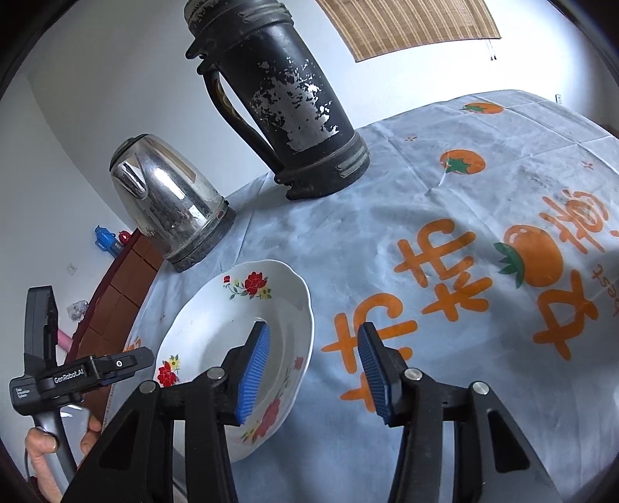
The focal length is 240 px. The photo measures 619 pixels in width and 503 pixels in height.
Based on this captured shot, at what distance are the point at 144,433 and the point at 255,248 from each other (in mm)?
261

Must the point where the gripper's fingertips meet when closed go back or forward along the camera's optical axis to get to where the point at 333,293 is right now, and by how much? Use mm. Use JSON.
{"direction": "forward", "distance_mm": 56}

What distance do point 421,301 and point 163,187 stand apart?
1.244 ft

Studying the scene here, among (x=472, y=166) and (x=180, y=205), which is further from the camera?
(x=180, y=205)

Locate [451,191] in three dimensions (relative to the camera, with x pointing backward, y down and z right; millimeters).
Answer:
(-191, -72, 134)

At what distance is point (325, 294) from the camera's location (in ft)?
0.62

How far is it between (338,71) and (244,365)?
62.73 inches

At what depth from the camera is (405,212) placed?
204 mm

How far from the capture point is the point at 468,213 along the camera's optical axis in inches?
6.53

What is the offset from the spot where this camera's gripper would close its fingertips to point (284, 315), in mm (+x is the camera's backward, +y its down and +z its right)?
(-51, 1, -22)

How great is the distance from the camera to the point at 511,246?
12.7cm

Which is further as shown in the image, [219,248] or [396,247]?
[219,248]

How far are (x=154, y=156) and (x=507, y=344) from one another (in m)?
0.47

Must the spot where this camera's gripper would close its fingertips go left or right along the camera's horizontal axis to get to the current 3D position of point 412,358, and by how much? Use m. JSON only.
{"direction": "right", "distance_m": 0.057}

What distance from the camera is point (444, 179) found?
0.684 feet

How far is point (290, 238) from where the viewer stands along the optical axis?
268mm

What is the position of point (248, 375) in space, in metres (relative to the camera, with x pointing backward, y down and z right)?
(-0.083, 0.042, -0.025)

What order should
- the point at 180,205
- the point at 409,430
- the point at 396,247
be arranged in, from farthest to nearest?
the point at 180,205 → the point at 396,247 → the point at 409,430

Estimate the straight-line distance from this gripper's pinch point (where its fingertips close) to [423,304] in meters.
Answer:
0.07

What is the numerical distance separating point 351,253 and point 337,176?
0.400 ft

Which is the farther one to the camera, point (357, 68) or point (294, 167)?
point (357, 68)

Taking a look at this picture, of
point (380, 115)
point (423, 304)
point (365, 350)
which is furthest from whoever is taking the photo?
point (380, 115)

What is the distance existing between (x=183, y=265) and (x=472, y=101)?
644 millimetres

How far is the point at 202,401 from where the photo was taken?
0.203 ft

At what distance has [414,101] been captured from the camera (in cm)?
116.9

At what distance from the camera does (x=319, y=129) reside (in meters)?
0.24

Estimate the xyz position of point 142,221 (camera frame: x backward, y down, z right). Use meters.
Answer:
(-0.328, -0.077, -0.290)
